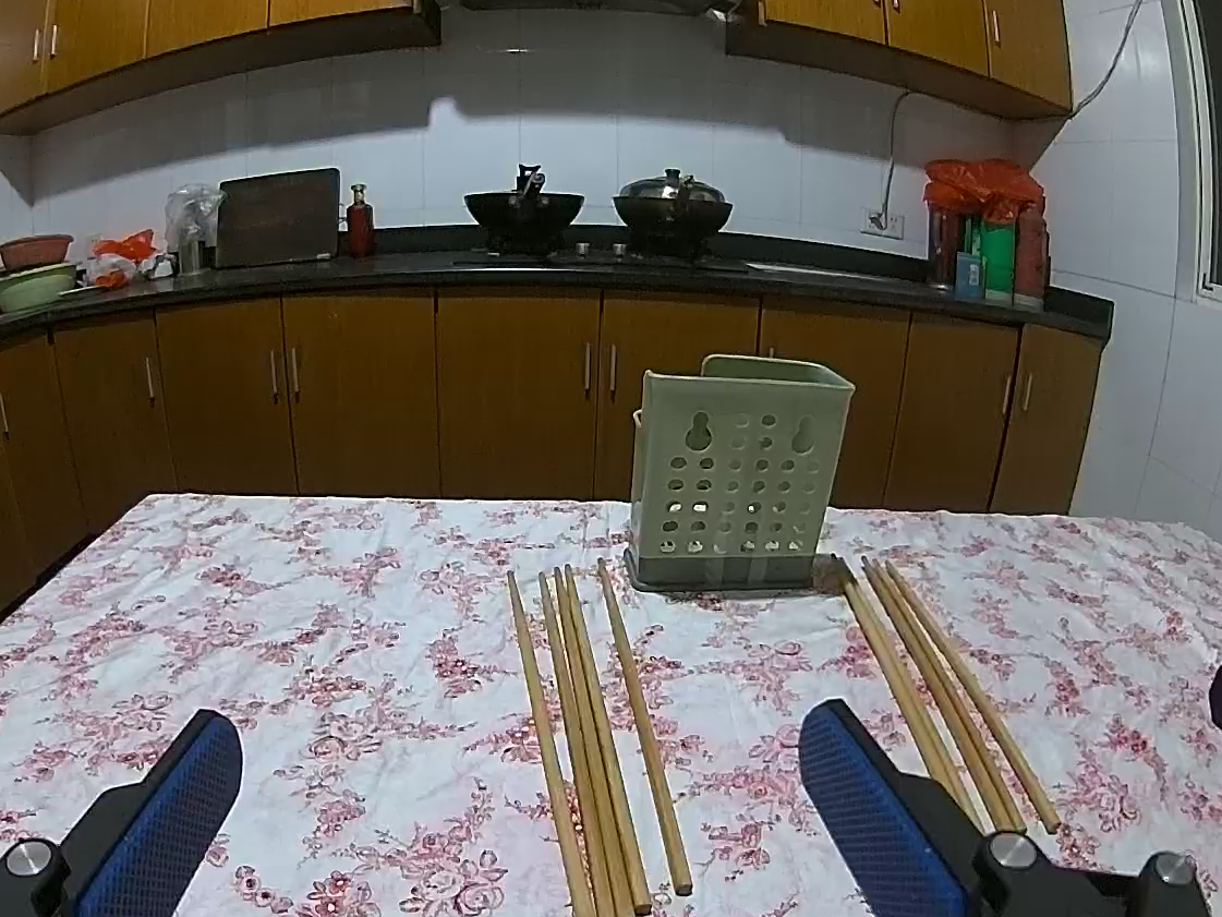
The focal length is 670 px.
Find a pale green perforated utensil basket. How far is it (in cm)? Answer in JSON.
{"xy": [738, 447], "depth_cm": 38.6}
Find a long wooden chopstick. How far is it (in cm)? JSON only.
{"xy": [525, 644], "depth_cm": 37.0}
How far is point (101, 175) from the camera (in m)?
1.820
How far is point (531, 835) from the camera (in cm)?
24.8
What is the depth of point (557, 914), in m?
0.213
